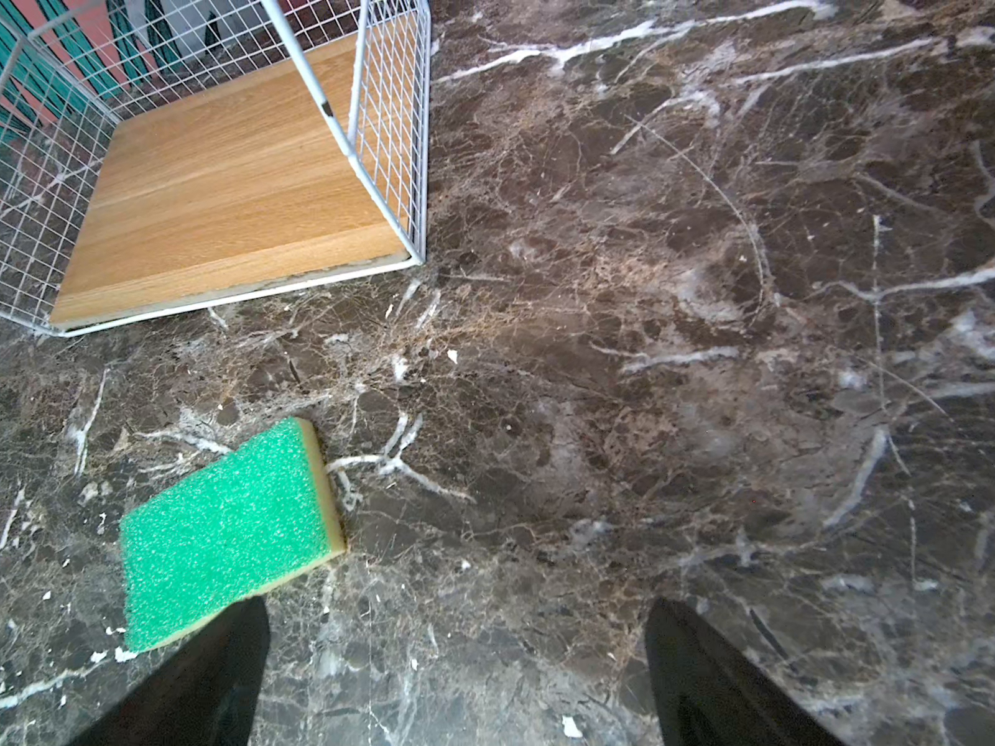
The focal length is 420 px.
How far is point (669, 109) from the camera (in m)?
0.229
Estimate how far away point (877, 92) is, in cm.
19.8
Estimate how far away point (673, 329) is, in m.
0.194
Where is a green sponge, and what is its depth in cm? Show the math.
Position in the image: (232, 532)
Endpoints: (125, 584), (327, 479)
Span in pixels = √((327 − 125)² + (584 − 479)²) = 228 px
Physical span ≈ 12.0 cm
Distance from the camera = focal length × physical span / span in pixels = 420 × 12.0 / 228 = 22.1 cm
